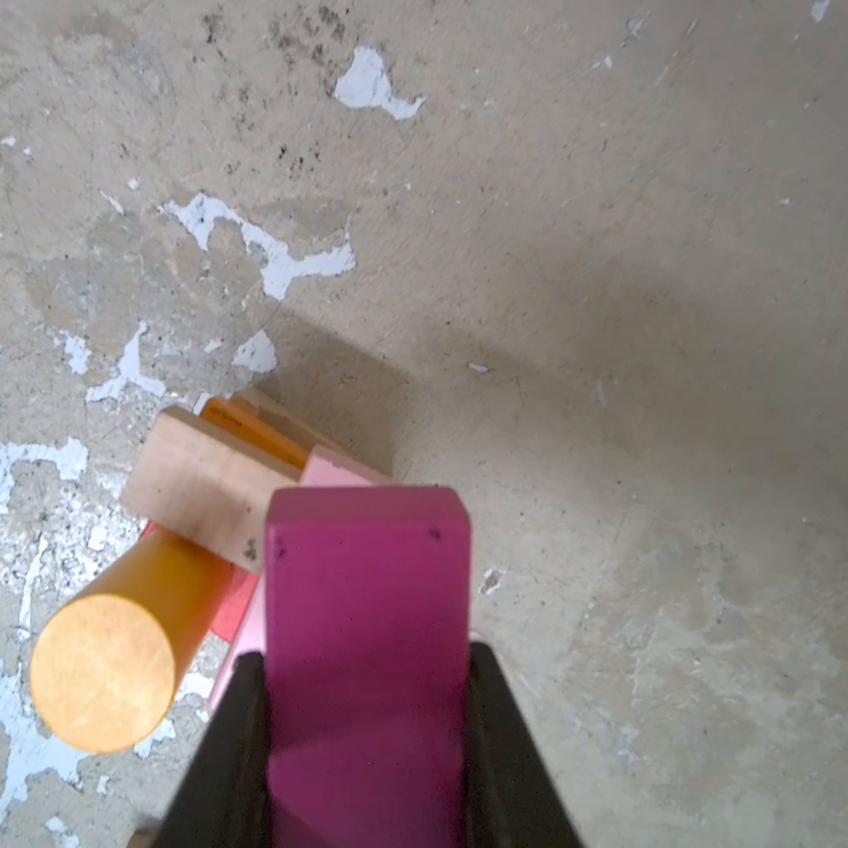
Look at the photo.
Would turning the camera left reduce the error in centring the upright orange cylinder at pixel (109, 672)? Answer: yes
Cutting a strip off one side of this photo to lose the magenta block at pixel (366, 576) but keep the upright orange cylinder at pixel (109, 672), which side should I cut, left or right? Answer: right
